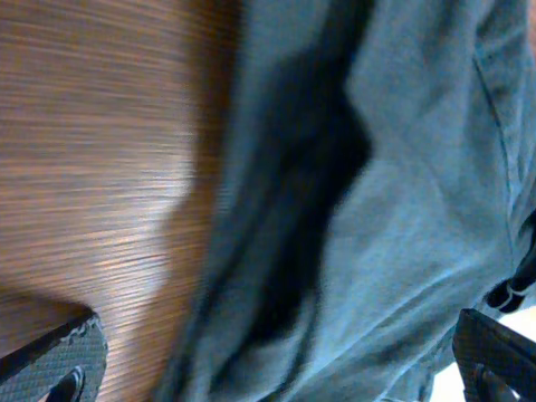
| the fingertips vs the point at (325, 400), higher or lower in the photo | Higher. |
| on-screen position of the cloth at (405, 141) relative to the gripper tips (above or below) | Above. |
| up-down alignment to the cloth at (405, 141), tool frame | Up by 3.7 cm. |
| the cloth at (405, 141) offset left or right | Right by 4.2 cm. |
